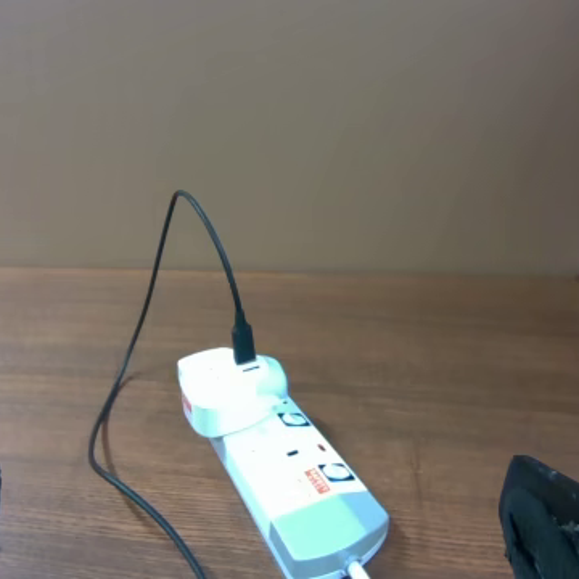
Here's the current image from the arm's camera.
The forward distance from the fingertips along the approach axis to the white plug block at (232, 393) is 0.206 m.
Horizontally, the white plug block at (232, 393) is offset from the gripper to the left.
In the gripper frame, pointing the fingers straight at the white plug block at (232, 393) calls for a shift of 0.013 m to the left and 0.130 m down.
